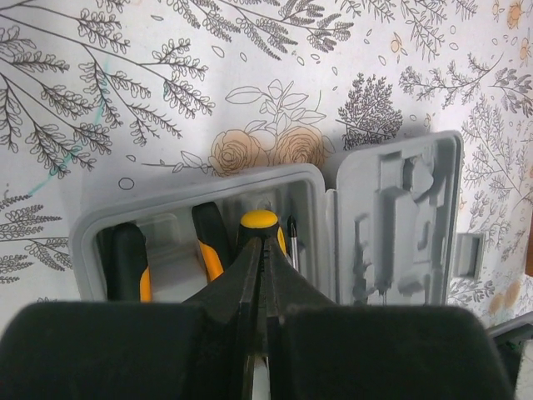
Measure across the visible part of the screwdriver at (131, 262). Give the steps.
True size: about 1.4 cm
Endpoints: (112, 262), (147, 262)
Apparent size = 147 - 112 = 35 px
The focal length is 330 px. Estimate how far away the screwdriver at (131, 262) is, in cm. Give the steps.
Depth = focal length * true size / apparent size = 330 * 1.4 / 35 = 13.2 cm
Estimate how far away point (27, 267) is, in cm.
13.3
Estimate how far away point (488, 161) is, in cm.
30.1
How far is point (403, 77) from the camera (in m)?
0.218
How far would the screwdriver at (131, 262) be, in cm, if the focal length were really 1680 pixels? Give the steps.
Depth = focal length * true size / apparent size = 1680 * 1.4 / 35 = 67.2 cm
